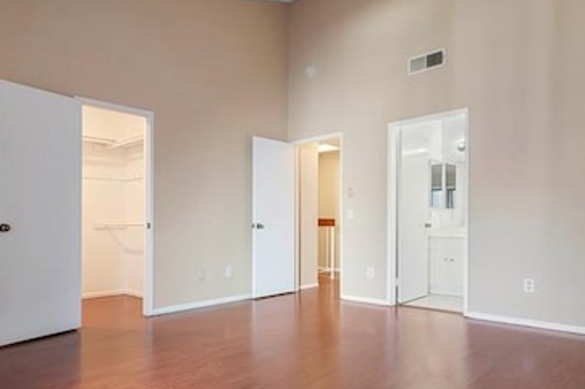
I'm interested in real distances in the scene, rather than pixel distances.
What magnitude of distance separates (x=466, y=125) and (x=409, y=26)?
1.27 meters

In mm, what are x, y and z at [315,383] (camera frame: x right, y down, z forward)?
(126, 1082, 2361)

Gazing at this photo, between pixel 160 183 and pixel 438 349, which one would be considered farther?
pixel 160 183

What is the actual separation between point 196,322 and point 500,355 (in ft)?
8.25

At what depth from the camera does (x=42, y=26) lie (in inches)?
142

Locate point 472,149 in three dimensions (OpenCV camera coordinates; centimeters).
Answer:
(170, -41, 433)

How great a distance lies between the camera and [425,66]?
4.73m

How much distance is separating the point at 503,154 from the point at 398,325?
6.05ft

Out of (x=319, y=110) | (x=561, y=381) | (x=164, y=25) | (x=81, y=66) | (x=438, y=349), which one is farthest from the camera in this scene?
(x=319, y=110)

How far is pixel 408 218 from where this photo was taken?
5.14 meters

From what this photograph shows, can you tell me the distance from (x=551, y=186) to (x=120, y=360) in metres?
3.74

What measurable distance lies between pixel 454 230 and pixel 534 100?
1.96m

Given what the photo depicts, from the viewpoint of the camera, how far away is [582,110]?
12.5 feet

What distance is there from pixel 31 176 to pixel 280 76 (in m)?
3.52

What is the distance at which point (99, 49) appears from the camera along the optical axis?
403 centimetres

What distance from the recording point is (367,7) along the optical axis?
17.3 feet

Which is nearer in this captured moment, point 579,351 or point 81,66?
point 579,351

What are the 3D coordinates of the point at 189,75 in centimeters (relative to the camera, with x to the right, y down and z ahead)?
(-115, -128, 478)

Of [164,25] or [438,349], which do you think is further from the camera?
[164,25]

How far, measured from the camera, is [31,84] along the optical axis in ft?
11.5

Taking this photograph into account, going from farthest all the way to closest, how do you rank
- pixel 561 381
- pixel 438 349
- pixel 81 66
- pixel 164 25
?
pixel 164 25 → pixel 81 66 → pixel 438 349 → pixel 561 381

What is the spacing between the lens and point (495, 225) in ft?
13.6

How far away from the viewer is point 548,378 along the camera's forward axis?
2554mm
